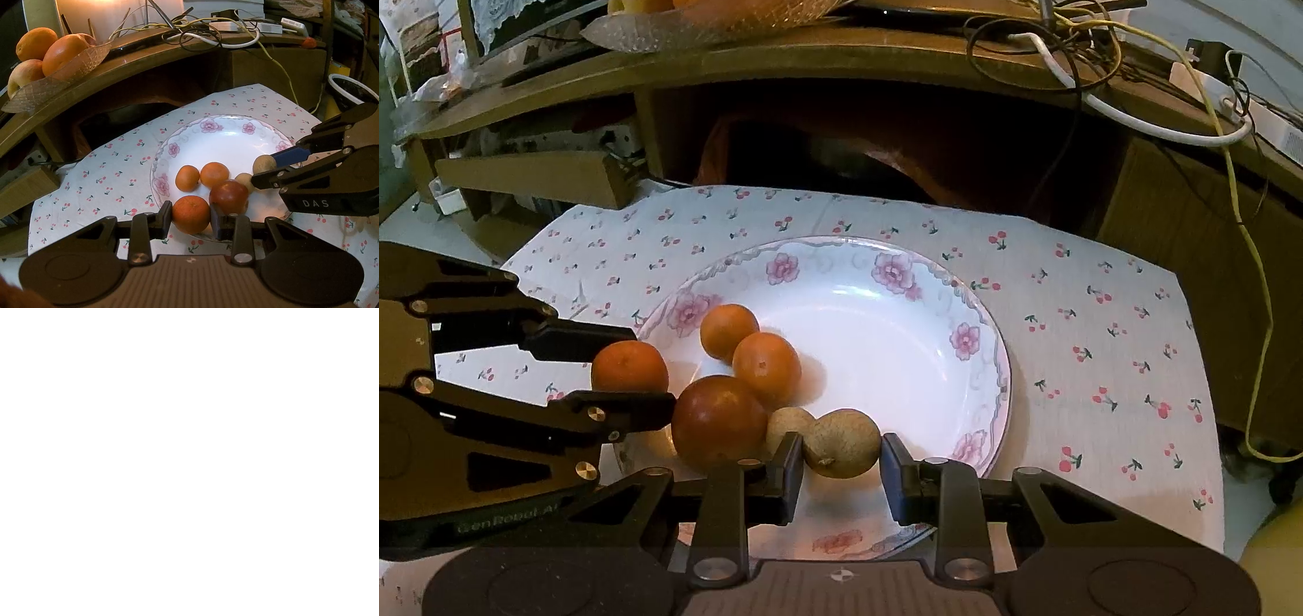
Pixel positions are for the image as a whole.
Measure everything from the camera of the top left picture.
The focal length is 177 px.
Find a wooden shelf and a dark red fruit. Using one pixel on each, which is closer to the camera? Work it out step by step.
Wooden shelf: at (142, 64), depth ≈ 24.0 cm
Dark red fruit: at (228, 196), depth ≈ 15.9 cm
Depths: 15.9 < 24.0
Answer: dark red fruit
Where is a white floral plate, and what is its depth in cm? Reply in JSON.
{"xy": [237, 144], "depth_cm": 24.3}
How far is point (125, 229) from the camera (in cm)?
8.6
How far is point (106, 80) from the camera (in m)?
0.224
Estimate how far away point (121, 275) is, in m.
0.049
